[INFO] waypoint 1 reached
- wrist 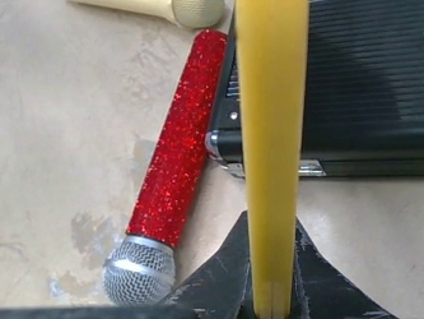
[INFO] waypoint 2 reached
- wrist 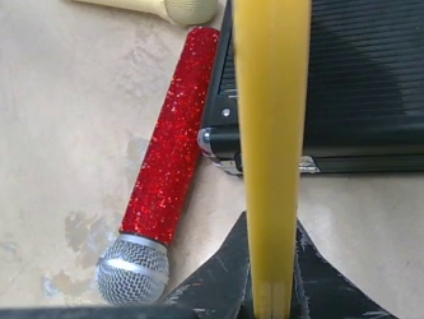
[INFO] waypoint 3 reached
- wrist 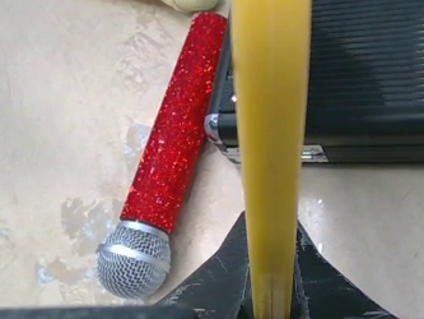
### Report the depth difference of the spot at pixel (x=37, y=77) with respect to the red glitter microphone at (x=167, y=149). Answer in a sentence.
The range offset of the spot at pixel (x=37, y=77) beyond the red glitter microphone at (x=167, y=149) is 16.0 cm.

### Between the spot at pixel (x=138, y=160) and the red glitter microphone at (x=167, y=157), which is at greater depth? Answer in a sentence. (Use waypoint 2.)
Between the spot at pixel (x=138, y=160) and the red glitter microphone at (x=167, y=157), the one lying at greater depth is the spot at pixel (x=138, y=160).

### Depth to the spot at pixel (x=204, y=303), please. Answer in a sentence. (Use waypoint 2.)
Along the camera's viewing axis, the spot at pixel (x=204, y=303) is 8.2 cm out.

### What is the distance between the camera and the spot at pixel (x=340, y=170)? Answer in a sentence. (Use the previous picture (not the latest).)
Along the camera's viewing axis, the spot at pixel (x=340, y=170) is 32.9 cm out.

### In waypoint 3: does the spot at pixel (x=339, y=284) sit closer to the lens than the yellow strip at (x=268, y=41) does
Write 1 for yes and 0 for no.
0

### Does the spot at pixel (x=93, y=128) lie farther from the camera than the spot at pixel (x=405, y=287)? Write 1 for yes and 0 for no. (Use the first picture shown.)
1

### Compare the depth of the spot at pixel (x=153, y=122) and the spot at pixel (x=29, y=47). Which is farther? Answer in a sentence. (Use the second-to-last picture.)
Between the spot at pixel (x=153, y=122) and the spot at pixel (x=29, y=47), the one lying at greater depth is the spot at pixel (x=29, y=47).

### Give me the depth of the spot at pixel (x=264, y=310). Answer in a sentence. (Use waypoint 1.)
The picture puts the spot at pixel (x=264, y=310) at a depth of 9.1 cm.

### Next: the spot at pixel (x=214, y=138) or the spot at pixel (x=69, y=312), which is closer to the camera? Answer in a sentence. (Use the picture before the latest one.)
For the spot at pixel (x=214, y=138) versus the spot at pixel (x=69, y=312), closer to the camera is the spot at pixel (x=69, y=312).

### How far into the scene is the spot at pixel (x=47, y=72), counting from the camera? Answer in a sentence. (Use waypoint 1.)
In camera coordinates, the spot at pixel (x=47, y=72) has a depth of 56.3 cm.

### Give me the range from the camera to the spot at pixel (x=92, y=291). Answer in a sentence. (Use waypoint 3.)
From where the picture was taken, the spot at pixel (x=92, y=291) is about 39.4 cm away.

